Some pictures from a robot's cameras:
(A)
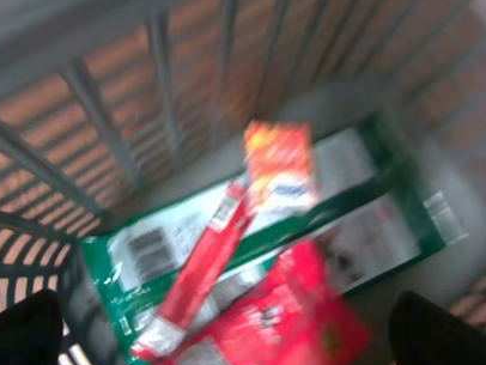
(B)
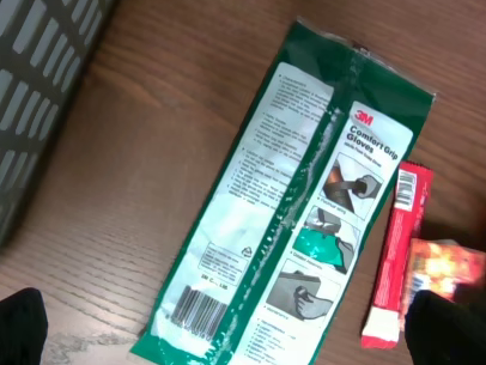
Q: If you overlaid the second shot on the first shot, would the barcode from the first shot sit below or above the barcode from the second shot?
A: Above
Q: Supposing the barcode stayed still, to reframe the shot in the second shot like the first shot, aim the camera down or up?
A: Down
